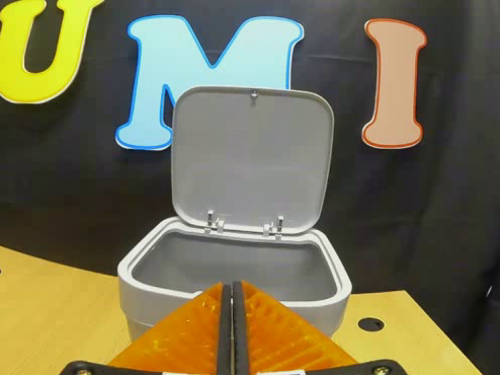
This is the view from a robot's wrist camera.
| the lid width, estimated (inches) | 7.4 |
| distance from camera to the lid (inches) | 14.4 |
